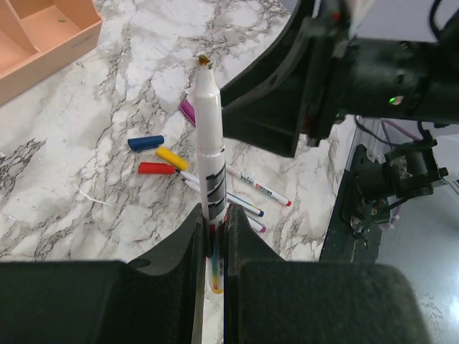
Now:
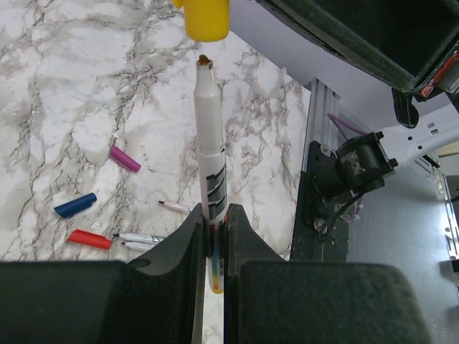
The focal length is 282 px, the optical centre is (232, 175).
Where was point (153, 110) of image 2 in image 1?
[222, 78]
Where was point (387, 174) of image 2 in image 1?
[435, 182]
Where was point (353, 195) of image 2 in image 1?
[392, 202]
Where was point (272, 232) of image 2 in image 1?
[310, 218]
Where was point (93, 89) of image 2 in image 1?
[174, 47]
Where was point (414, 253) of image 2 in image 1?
[442, 278]
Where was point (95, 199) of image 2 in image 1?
[162, 142]
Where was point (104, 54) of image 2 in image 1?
[187, 18]
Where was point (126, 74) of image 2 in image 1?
[204, 40]
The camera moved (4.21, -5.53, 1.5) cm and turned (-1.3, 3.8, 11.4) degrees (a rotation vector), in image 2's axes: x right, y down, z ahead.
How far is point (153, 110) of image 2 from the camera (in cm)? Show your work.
Same point in image 1: (222, 78)
Lens distortion: small
Without the rotation = (222, 78) rotated by (1.3, -3.8, -11.4) degrees = (183, 76)
Disparity in y = 76 - 110 = -34 px
Pixels from centre = 76 - 175 = -99 px
Depth = (focal length × move down - pixels from centre × move ahead) / disparity = (282 × (-5.53) - (-99) × 1.5) / (-34) = (-1559.46 - (-148.5)) / (-34) = -1410.96 / (-34) = 41.5 cm
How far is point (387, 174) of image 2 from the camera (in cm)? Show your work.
Same point in image 1: (435, 182)
Lens distortion: small
Without the rotation = (435, 182) rotated by (1.3, -3.8, -11.4) degrees = (405, 139)
Disparity in y = 139 - 174 = -35 px
Pixels from centre = 139 - 175 = -36 px
Depth = (focal length × move down - pixels from centre × move ahead) / disparity = (282 × (-5.53) - (-36) × 1.5) / (-35) = (-1559.46 - (-54)) / (-35) = -1505.46 / (-35) = 43.0 cm
